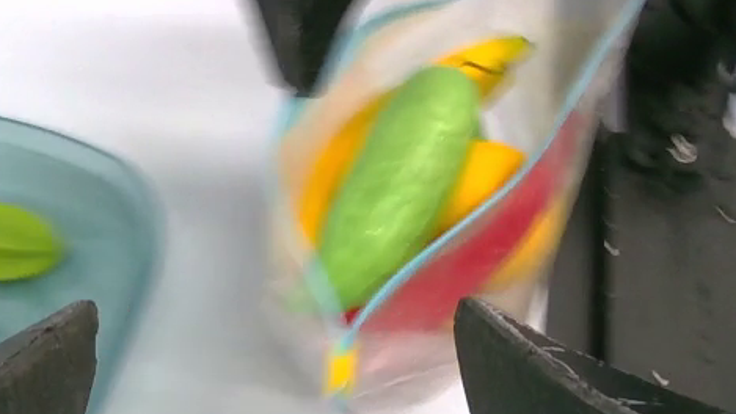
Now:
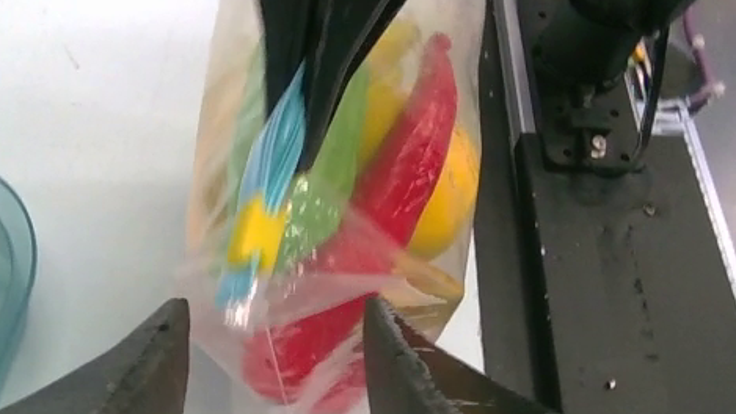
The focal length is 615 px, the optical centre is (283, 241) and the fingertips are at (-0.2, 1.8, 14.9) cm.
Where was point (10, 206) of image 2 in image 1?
[136, 187]
